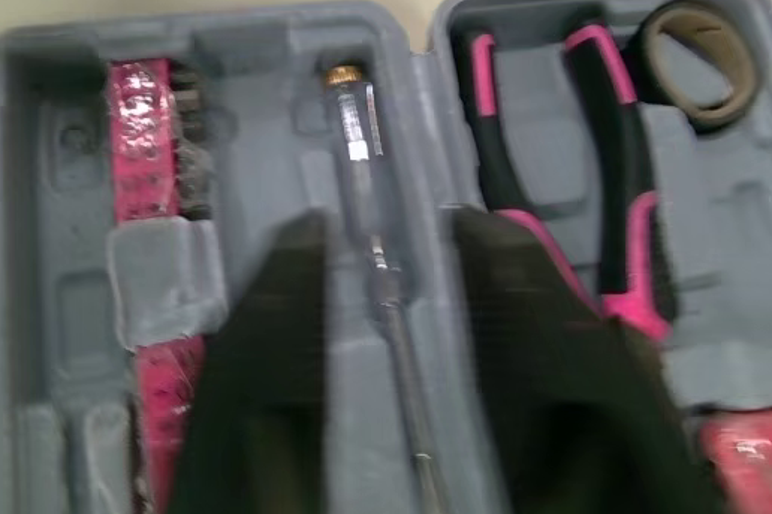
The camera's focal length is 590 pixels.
The actual distance between the tape roll at (688, 21) and the grey tool case at (738, 186) is close to 5.6cm.
Along the camera's viewing axis, the pliers at (635, 290) is 16.1cm out.
The tape roll at (688, 21) is roughly 4.4cm across.
